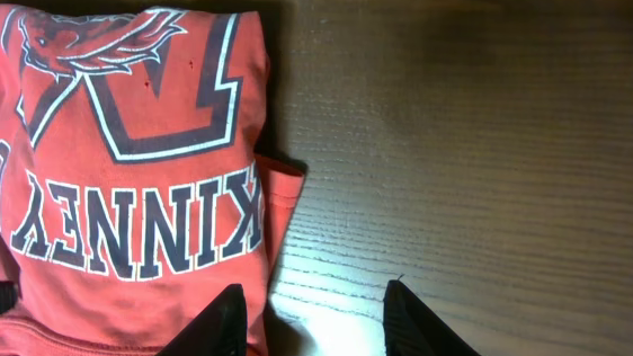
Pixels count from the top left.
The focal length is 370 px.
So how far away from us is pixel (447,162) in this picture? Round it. The camera is 19 cm from pixel (447,162).
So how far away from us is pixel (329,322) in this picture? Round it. The camera is 21 cm from pixel (329,322).
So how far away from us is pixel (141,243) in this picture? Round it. The camera is 18 cm from pixel (141,243).
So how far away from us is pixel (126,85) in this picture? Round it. The camera is 17 cm from pixel (126,85).
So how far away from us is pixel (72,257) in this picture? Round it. The camera is 18 cm from pixel (72,257).
